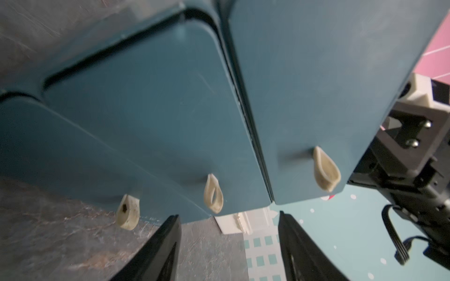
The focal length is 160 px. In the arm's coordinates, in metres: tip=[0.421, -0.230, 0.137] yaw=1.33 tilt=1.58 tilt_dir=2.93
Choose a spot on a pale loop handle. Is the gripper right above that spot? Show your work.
Pale loop handle: at (211, 187)
Where the gripper would land: (67, 266)
Offset right in the image ≈ -0.014 m (as if seen from straight overhead; perspective puts the point's pixel right of the landing spot)
Offset up in the image ≈ 0.018 m
Image right, in the arm's axes = (cos(yaw), sin(yaw)) = (cos(1.33), sin(1.33)) = (0.238, 0.971)
Image up, in the arm's axes = (-sin(yaw), cos(yaw)) = (-0.971, 0.238)
Move = offset right * image right + offset up * image up = -0.014 * (0.238, 0.971) + 0.018 * (-0.971, 0.238) = (-0.021, -0.009) m
Target = tip + move = (0.421, -0.230) + (-0.021, -0.009) = (0.400, -0.239) m
Distance to move = sqrt((-0.021)^2 + (-0.009)^2) = 0.023 m
Lined up (within 0.02 m)? 0.023 >= 0.02, so no
